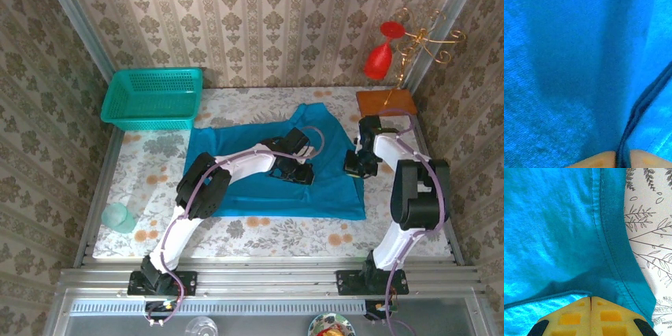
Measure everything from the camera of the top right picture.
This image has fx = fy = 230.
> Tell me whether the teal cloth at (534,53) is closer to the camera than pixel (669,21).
yes
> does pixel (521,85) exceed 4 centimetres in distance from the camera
yes
